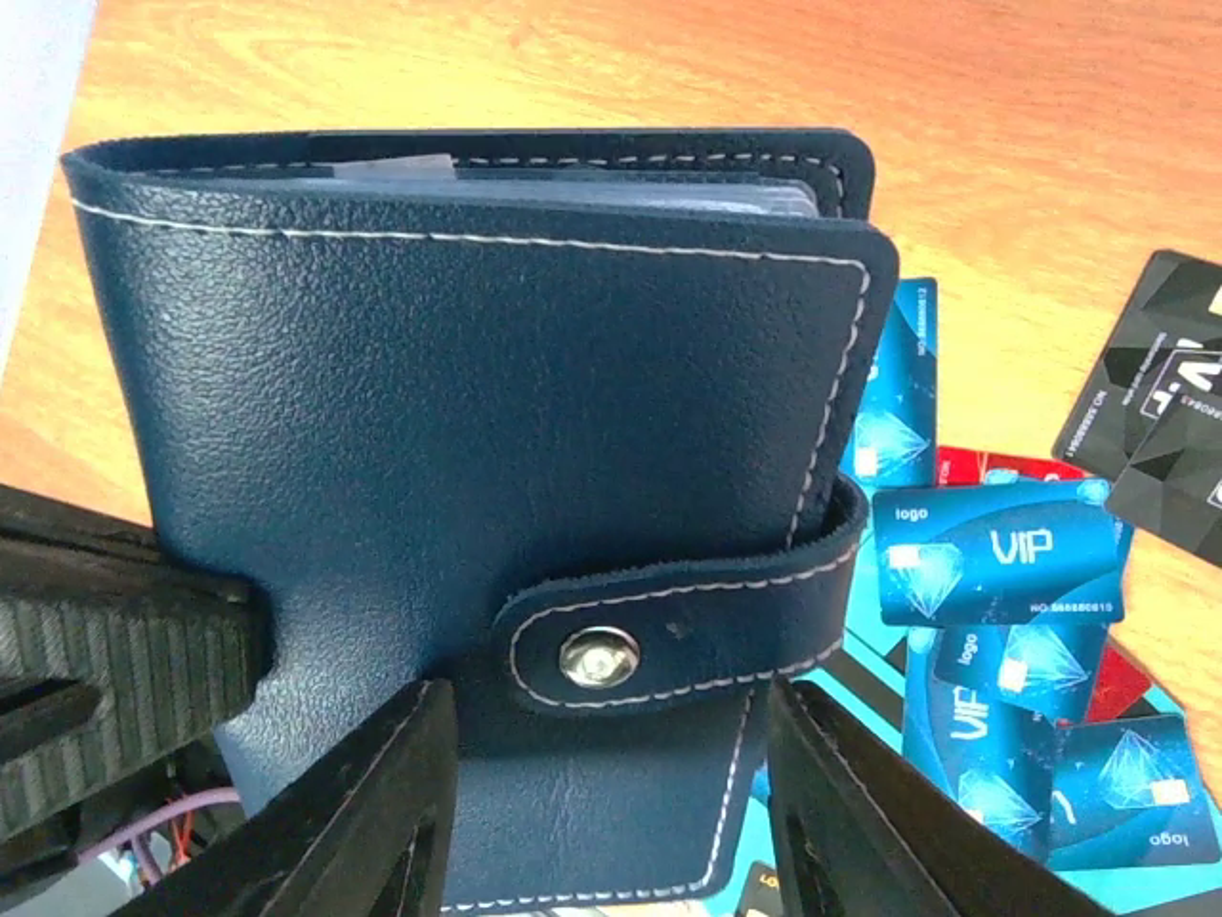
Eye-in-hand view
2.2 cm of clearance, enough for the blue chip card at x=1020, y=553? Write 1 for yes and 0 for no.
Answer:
0
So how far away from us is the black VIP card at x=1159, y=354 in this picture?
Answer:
27.5 cm.
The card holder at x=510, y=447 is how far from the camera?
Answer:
7.7 cm.
